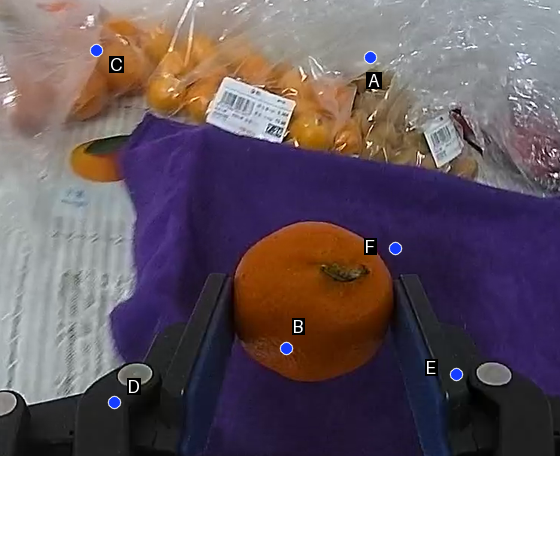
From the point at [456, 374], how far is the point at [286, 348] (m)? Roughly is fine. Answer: Approx. 0.04 m
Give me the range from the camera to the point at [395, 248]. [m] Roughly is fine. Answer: Approx. 0.31 m
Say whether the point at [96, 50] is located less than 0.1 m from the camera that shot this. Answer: No
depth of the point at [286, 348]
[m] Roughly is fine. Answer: Approx. 0.11 m
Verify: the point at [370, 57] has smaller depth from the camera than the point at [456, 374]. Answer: No
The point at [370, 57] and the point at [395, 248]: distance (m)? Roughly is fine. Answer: Approx. 0.16 m
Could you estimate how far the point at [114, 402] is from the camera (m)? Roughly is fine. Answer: Approx. 0.07 m
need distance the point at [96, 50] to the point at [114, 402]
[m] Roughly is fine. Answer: Approx. 0.28 m
